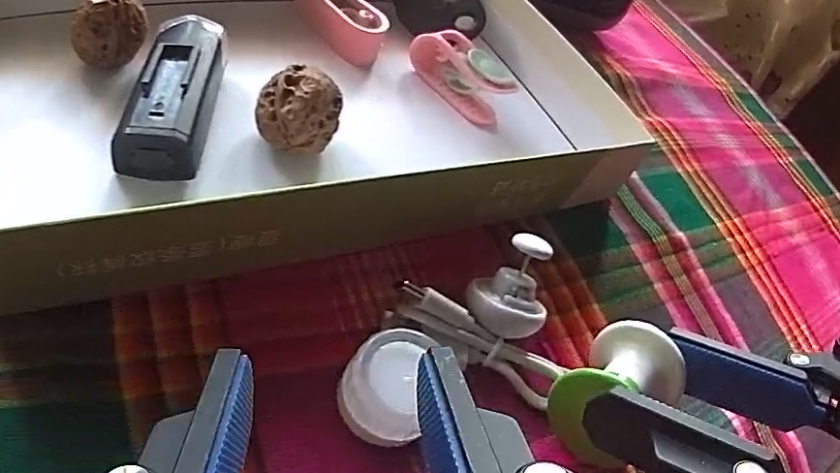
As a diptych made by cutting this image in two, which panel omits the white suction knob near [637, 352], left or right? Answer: Left.
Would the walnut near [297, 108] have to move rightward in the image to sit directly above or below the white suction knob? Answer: Yes.
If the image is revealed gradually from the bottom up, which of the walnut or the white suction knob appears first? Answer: The white suction knob.
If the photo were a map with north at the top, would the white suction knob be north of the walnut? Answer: No.
